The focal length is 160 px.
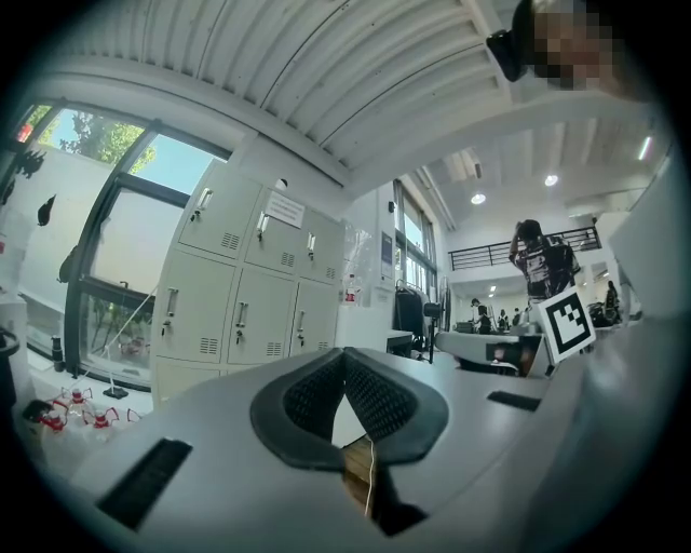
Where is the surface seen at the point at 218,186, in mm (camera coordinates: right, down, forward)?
(-573, -399, 595)

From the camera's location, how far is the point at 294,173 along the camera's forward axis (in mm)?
1417

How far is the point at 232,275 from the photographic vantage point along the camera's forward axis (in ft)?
2.047

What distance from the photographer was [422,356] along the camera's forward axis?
7.743 ft

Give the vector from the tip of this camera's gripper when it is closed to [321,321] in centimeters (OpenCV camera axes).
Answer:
(-13.3, 22.7, 80.4)

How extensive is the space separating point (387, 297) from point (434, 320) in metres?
0.759

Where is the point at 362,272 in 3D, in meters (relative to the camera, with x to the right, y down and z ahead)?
(0.157, 0.001, 1.327)

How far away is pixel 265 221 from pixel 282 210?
12.7 centimetres

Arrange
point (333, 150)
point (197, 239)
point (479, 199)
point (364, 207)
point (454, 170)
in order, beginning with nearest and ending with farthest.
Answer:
point (197, 239) < point (333, 150) < point (364, 207) < point (454, 170) < point (479, 199)

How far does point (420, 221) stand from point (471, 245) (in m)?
2.494

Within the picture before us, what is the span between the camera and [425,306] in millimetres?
1705

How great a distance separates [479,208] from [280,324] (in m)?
7.368

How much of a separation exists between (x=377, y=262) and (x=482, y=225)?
19.250ft

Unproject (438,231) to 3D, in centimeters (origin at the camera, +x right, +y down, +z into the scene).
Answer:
(365.9, -156.6, 562.2)

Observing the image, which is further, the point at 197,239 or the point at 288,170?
the point at 288,170

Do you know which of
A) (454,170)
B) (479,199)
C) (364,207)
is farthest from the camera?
(479,199)

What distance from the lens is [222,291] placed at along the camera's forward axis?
588mm

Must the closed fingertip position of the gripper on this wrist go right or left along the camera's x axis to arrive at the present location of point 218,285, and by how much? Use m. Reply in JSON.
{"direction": "left", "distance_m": 0.519}

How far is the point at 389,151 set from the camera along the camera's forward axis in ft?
4.624

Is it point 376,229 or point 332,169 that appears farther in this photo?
point 376,229

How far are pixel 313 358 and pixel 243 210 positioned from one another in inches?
32.11

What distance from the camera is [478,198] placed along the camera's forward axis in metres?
4.305

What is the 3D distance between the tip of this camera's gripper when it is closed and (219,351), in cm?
72.2

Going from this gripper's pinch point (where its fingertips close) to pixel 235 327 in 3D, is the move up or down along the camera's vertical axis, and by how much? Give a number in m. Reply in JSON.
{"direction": "down", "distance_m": 0.181}

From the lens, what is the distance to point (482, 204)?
15.507ft

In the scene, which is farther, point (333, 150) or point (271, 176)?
point (333, 150)

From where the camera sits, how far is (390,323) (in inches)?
88.49
